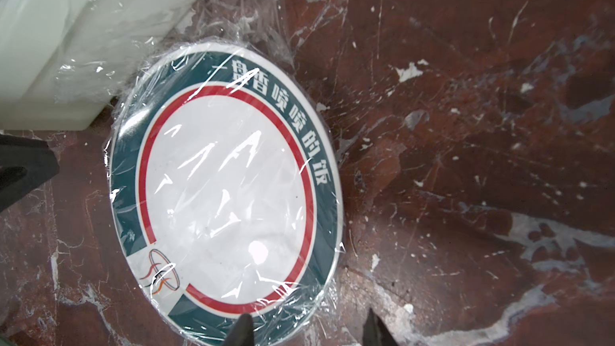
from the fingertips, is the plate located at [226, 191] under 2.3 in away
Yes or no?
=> No
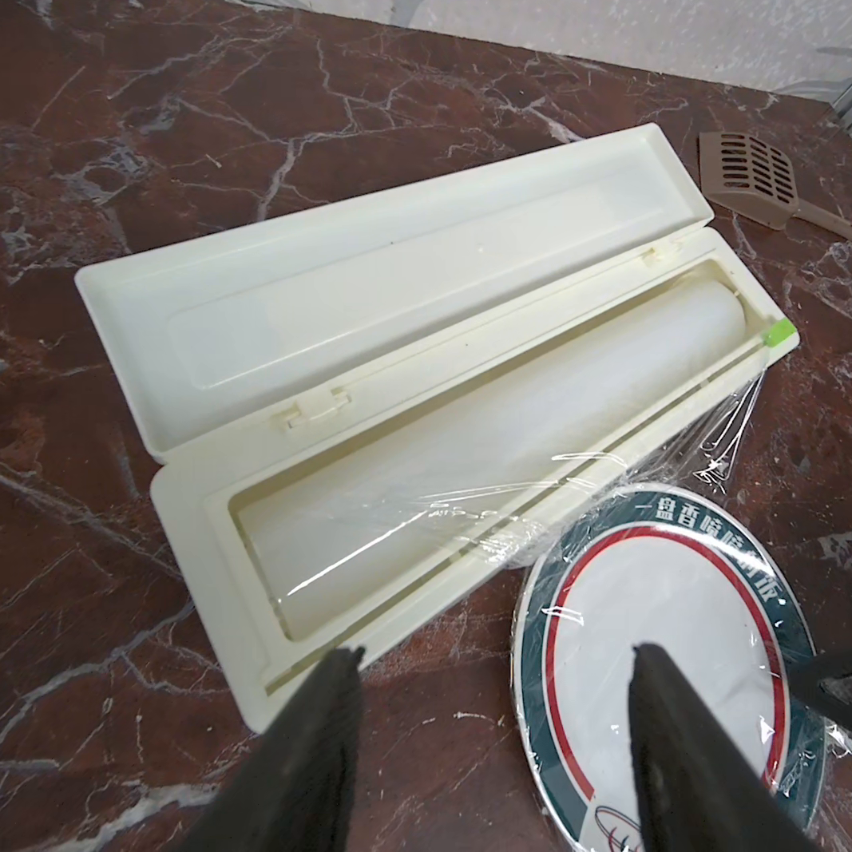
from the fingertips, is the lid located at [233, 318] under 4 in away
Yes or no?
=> No
